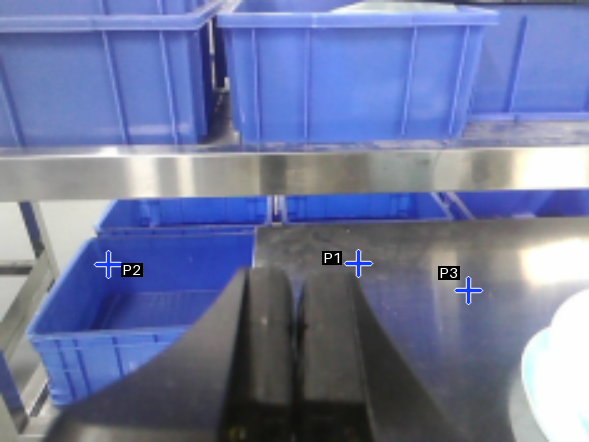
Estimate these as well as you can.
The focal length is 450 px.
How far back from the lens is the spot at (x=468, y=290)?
Roughly 48.0 centimeters from the viewpoint.
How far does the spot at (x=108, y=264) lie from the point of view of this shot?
The spot at (x=108, y=264) sits about 110.5 centimeters away.
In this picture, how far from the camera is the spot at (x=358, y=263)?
It's about 52.8 centimeters away.
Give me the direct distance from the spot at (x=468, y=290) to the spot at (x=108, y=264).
Straight line: 88.3 centimeters.
